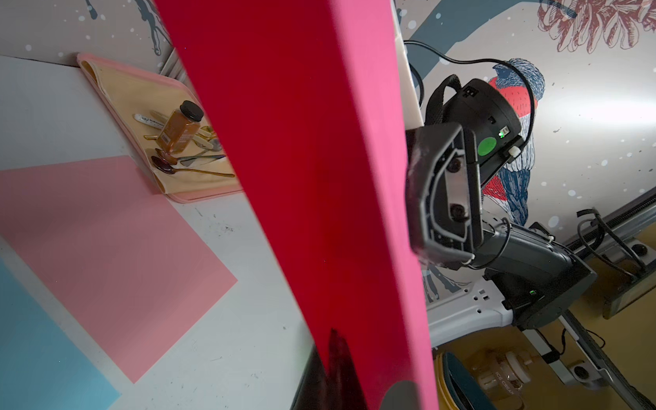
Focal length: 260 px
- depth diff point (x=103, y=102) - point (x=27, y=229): 0.202 m
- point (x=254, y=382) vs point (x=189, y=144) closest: point (x=254, y=382)
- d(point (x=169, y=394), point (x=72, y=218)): 0.250 m
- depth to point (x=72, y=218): 0.355 m
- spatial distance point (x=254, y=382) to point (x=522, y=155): 0.696 m
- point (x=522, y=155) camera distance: 0.608 m
